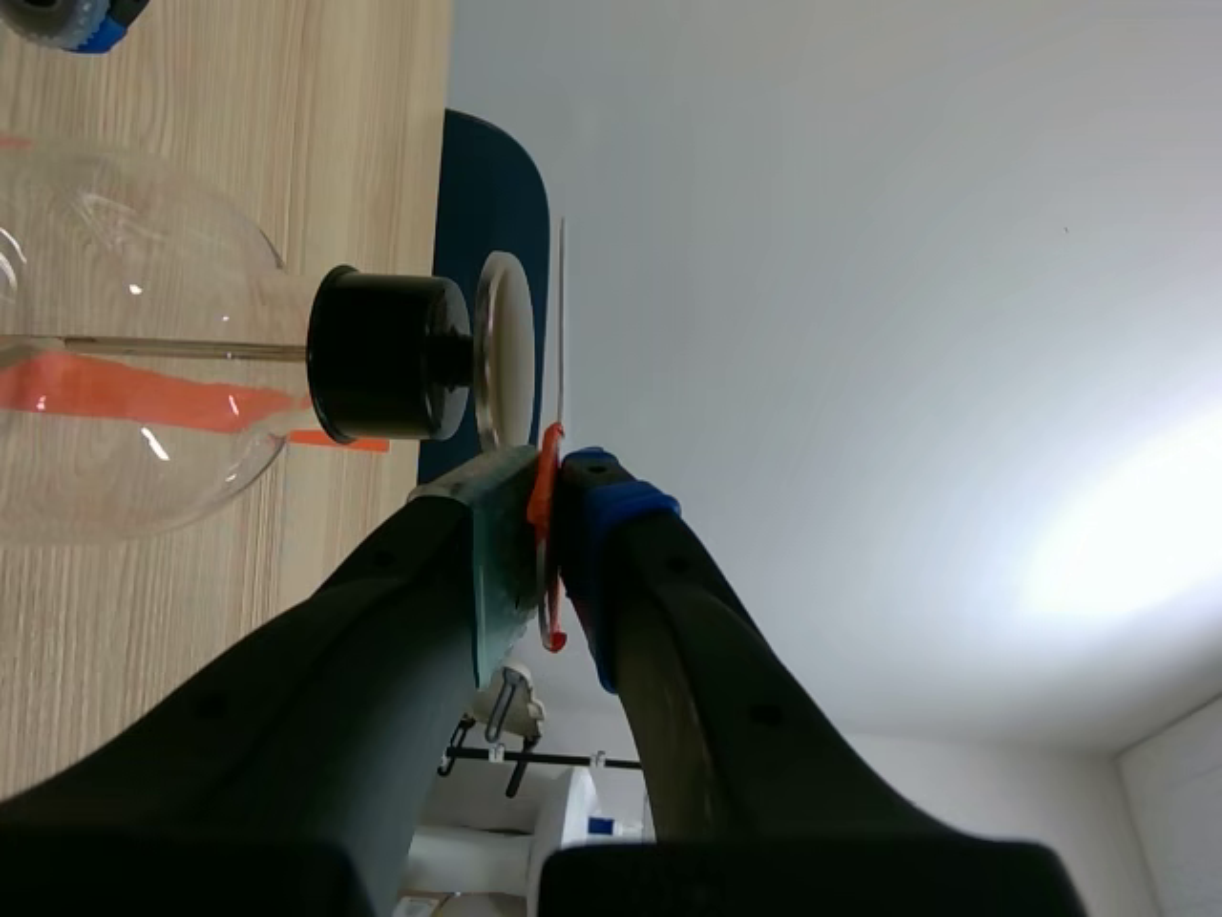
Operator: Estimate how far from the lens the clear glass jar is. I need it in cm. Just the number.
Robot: 14.2
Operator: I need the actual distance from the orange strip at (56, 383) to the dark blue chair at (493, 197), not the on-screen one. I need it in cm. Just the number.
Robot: 50.3
